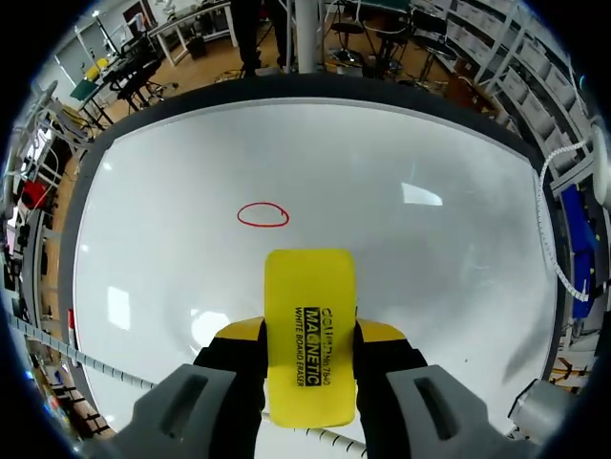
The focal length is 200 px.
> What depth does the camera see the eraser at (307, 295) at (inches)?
3.7 inches.
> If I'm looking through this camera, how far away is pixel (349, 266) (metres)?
0.101 metres.
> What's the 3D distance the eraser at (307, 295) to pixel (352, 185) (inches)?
4.7 inches.
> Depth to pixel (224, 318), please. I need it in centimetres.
14.9 centimetres.
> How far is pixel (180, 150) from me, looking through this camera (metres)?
0.195 metres.
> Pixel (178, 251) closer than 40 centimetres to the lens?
Yes.
